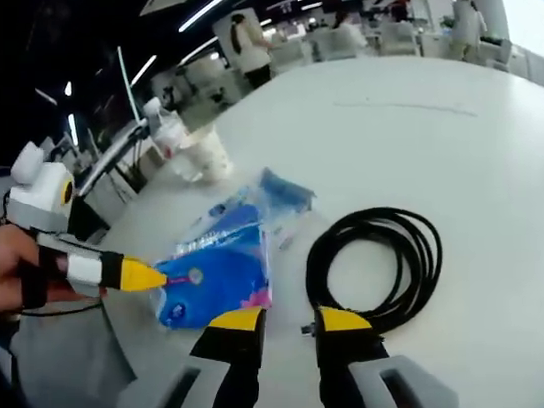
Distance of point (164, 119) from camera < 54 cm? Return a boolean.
true
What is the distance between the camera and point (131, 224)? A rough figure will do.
It's roughly 39 cm from the lens.
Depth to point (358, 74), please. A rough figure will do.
Roughly 53 cm.
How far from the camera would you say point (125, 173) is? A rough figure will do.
It's roughly 136 cm from the lens.
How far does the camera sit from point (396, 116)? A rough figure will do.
Depth: 29 cm.
